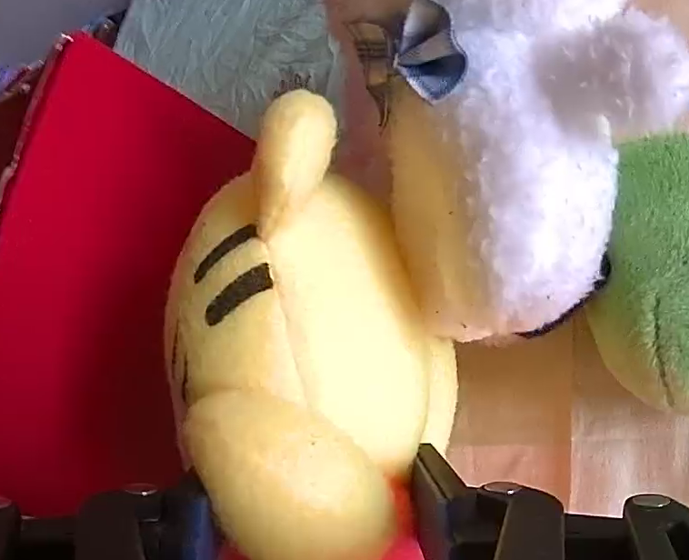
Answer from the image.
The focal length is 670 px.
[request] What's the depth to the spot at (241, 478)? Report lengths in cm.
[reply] The spot at (241, 478) sits 11.0 centimeters from the camera.
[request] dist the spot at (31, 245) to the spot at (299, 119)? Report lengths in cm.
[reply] The real-world distance between the spot at (31, 245) and the spot at (299, 119) is approximately 15.1 centimeters.
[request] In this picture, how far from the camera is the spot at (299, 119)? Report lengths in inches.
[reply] From the lens, the spot at (299, 119) is about 5.0 inches away.
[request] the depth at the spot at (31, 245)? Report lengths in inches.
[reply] The range from the camera to the spot at (31, 245) is 9.1 inches.
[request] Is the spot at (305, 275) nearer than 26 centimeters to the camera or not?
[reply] Yes
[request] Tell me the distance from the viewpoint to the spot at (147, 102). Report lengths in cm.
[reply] The spot at (147, 102) sits 28.2 centimeters from the camera.
